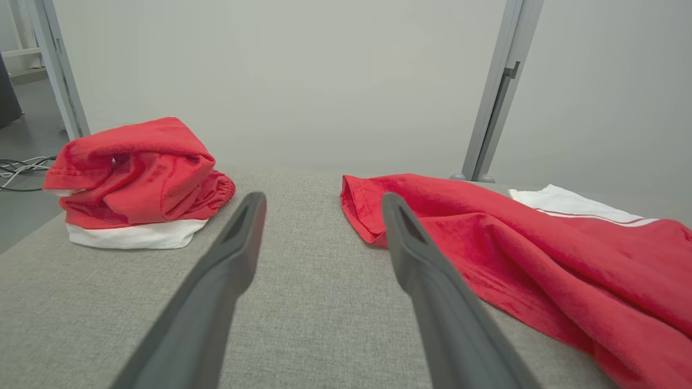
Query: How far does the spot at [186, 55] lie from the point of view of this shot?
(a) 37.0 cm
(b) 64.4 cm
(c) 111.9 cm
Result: b
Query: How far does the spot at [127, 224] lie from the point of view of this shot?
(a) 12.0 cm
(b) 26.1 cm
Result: b
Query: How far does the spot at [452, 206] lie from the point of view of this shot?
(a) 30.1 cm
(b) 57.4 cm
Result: a
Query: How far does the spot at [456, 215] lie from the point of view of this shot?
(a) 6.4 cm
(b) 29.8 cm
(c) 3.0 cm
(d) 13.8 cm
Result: b
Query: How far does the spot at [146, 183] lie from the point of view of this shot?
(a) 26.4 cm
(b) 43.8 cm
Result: a
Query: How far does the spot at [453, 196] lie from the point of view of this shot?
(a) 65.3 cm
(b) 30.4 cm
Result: b
